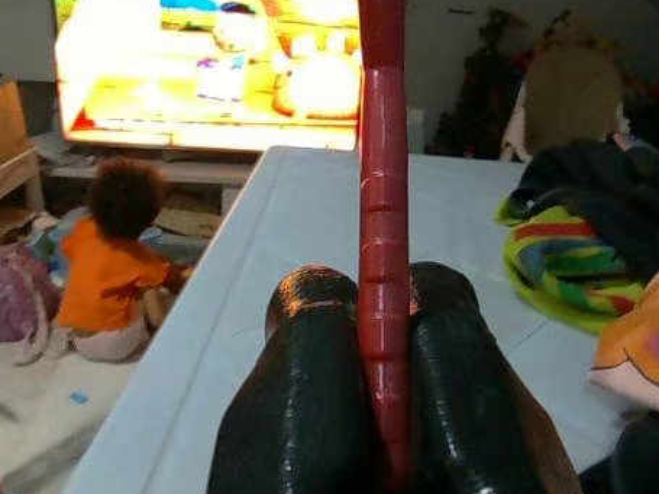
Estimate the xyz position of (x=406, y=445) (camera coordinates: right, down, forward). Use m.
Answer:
(0.009, 0.023, 0.068)

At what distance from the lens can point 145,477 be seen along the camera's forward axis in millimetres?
212

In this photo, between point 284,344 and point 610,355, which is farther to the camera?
point 610,355

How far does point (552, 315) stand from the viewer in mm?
355

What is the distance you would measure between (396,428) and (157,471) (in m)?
0.18

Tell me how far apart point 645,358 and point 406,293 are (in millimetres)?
214

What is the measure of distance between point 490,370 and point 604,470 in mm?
178

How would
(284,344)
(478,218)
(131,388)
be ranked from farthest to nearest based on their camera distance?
1. (478,218)
2. (131,388)
3. (284,344)

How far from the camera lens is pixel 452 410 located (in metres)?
0.06

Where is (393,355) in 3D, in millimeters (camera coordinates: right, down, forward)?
(8, 13, 71)

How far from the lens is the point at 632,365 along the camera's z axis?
0.818 ft

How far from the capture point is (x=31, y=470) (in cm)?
117.7

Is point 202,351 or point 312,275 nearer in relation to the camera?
point 312,275

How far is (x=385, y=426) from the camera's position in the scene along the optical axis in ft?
0.22

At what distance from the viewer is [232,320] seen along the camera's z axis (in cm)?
32.5

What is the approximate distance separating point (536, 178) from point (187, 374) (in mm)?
413

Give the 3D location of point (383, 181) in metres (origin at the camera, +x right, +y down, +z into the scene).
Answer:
(0.008, -0.009, 0.085)

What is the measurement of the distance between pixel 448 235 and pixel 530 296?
0.12m

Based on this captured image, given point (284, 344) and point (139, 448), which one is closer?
point (284, 344)

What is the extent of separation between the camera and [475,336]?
71 mm

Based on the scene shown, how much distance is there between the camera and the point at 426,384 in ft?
0.22

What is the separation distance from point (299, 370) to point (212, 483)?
0.58 inches

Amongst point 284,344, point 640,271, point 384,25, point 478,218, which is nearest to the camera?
point 284,344
